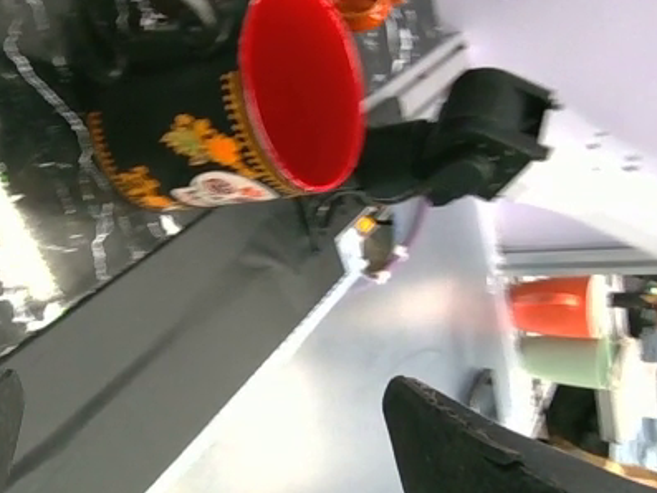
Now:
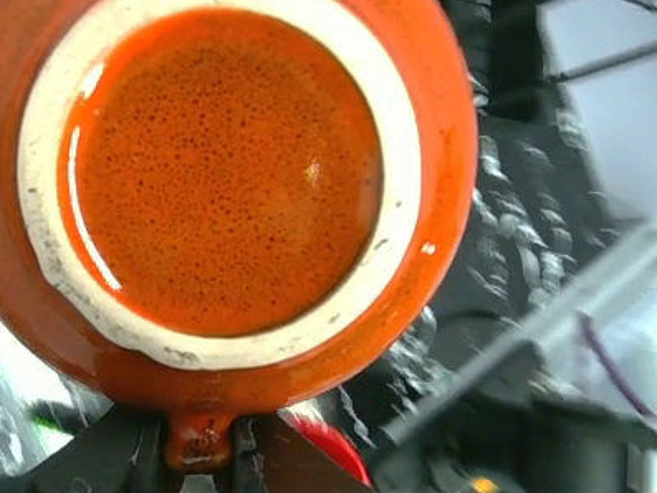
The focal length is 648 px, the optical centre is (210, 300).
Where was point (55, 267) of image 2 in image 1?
out of view
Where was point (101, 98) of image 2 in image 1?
out of view
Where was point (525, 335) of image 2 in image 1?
[393, 92]
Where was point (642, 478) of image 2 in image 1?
[537, 130]
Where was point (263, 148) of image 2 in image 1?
out of view
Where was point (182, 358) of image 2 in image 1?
out of view
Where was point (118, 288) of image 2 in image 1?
out of view
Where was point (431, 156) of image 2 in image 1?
out of view
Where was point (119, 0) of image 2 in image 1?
out of view
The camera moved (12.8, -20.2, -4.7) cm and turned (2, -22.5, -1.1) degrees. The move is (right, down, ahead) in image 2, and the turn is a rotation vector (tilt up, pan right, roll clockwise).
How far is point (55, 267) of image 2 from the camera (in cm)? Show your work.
Same point in image 1: out of view, so can't triangulate
Depth by eye ≈ 8.1 cm
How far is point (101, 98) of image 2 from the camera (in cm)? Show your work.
Same point in image 1: out of view, so can't triangulate
Depth by eye ≈ 7.7 cm
